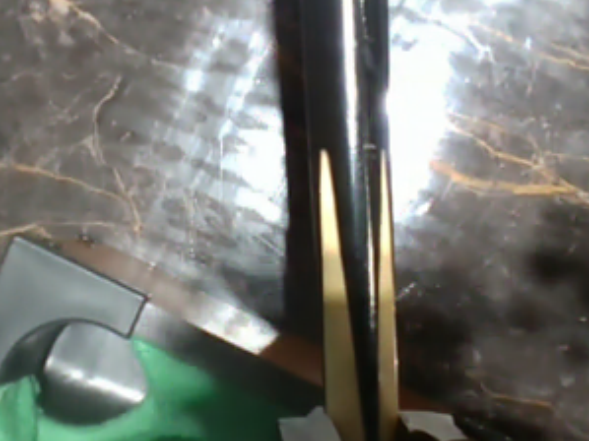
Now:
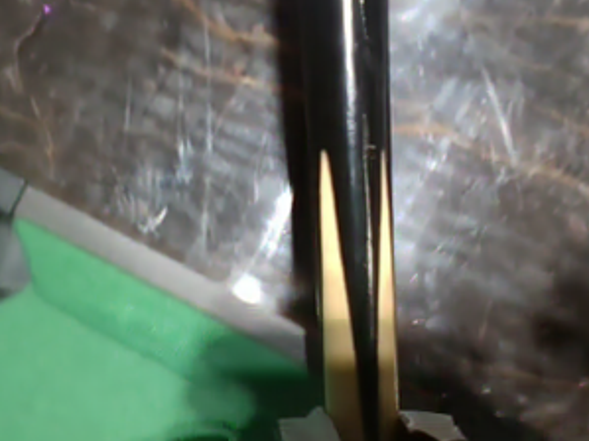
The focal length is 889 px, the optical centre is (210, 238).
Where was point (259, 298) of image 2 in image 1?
hidden
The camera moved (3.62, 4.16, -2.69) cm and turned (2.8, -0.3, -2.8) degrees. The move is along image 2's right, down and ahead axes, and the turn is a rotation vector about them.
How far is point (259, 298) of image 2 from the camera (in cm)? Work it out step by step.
Same point in image 1: hidden, so can't triangulate
Depth ≈ 31.8 cm
